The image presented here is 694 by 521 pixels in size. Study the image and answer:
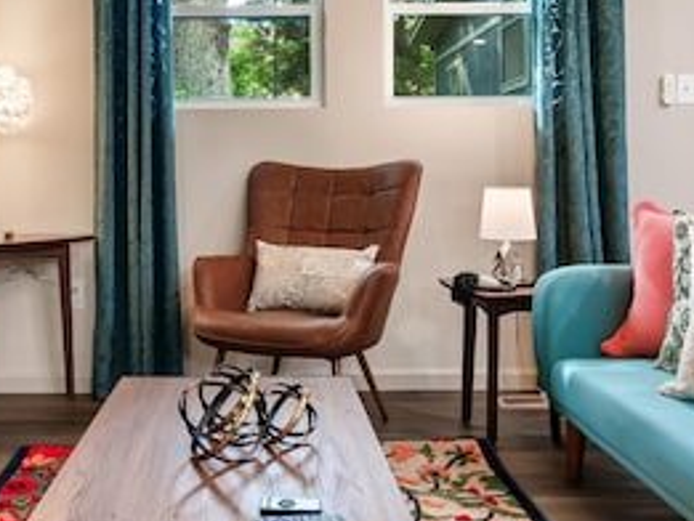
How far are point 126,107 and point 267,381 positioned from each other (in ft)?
5.47

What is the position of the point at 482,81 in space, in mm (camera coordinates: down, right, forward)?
(-793, 576, 3810)

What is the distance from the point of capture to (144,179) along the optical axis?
3.42 metres

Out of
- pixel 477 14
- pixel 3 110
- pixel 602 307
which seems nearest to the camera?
pixel 602 307

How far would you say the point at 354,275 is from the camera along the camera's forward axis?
130 inches

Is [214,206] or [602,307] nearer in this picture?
[602,307]

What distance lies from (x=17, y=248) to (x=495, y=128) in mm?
2056

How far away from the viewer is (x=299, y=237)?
3511 mm

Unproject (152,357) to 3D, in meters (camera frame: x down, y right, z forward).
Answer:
(0.40, -0.81, 3.48)

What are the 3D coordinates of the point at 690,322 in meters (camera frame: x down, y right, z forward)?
(0.14, 0.81, 2.23)

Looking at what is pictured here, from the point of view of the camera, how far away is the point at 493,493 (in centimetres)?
259

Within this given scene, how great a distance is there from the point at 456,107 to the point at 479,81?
0.62ft

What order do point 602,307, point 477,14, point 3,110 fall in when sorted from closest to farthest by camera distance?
point 602,307 → point 3,110 → point 477,14

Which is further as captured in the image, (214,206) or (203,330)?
(214,206)

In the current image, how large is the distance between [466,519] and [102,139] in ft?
6.72

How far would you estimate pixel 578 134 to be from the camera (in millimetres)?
3597

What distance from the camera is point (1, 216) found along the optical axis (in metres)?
3.51

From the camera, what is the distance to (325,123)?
12.0 feet

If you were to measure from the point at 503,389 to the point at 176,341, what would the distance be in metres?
1.40

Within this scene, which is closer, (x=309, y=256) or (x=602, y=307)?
(x=602, y=307)

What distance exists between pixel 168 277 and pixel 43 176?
0.71 metres

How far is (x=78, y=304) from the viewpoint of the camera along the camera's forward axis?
141 inches

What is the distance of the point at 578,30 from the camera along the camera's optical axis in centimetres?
358
